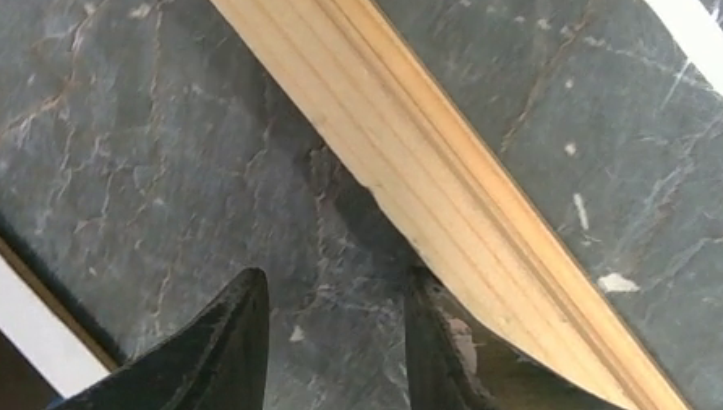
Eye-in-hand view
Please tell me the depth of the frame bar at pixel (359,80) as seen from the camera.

About 12.9 centimetres

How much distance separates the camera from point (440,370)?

About 9.6 centimetres

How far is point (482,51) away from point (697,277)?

About 6.3 centimetres

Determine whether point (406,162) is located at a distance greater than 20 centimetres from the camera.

No

